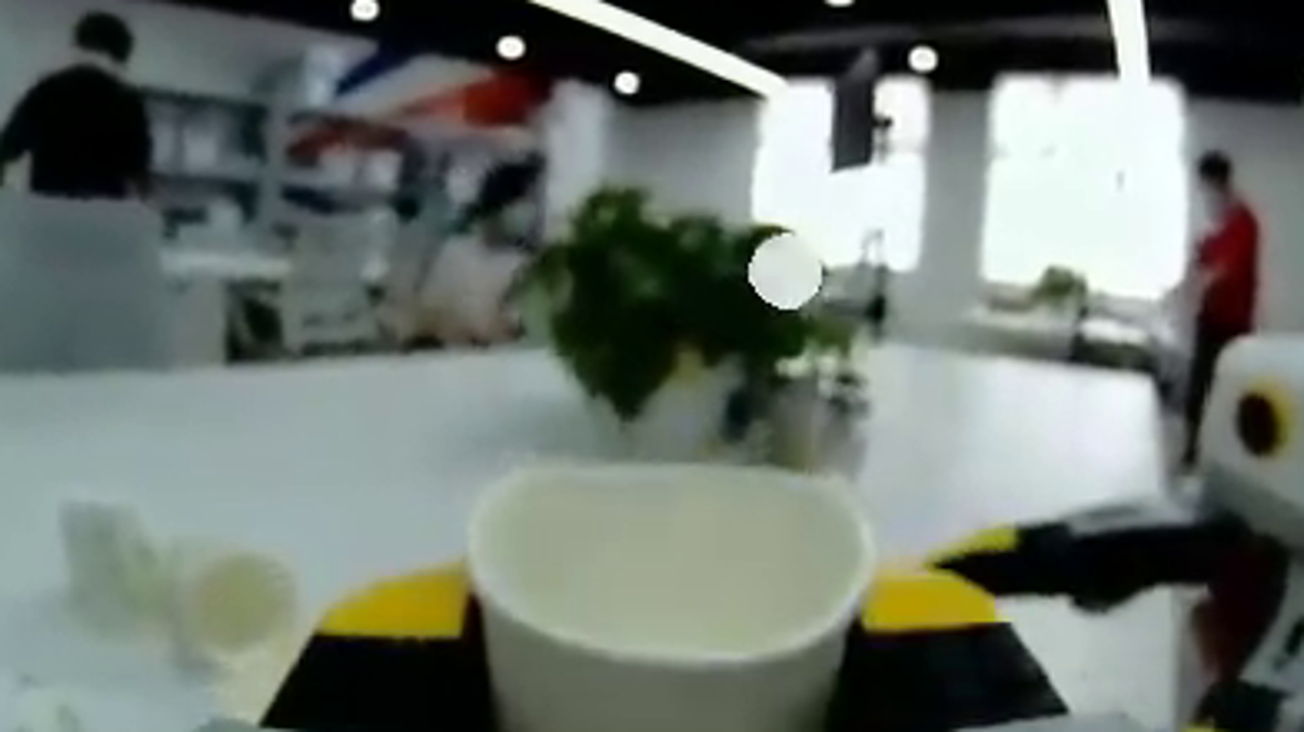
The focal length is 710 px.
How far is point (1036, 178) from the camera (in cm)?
493.8
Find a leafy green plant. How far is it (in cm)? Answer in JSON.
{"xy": [647, 297], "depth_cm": 70.5}
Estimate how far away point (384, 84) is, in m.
5.463
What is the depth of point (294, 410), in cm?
82.0
